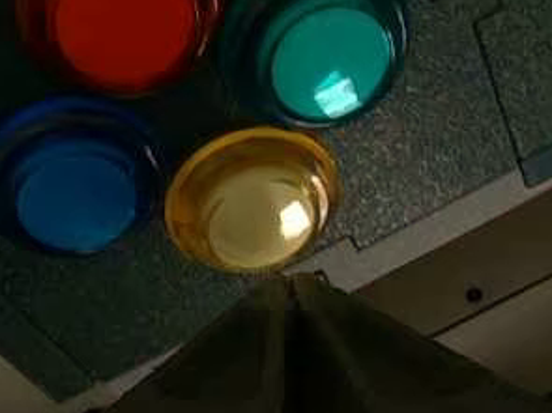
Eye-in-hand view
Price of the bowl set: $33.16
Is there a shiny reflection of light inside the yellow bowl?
Yes, a bright patch of light reflects inside it.
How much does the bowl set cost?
$33.16
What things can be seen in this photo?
Four colored bowls, a speckled countertop, a dark gripper
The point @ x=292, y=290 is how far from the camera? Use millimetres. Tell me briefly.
The distance from the camera to the point @ x=292, y=290 is 131 mm.
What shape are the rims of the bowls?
Round
